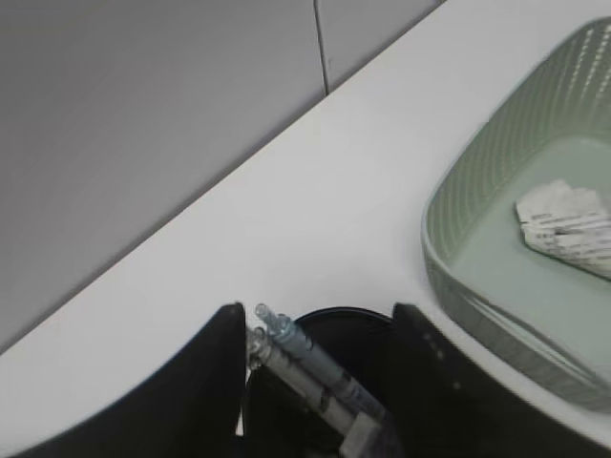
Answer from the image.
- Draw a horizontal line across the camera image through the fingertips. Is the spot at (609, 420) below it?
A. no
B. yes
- B
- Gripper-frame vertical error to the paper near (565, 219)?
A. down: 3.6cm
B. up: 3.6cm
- A
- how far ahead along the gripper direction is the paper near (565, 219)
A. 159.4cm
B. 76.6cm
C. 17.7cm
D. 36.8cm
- C
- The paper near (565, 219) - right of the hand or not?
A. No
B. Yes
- B
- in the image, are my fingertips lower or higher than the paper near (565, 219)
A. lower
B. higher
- A
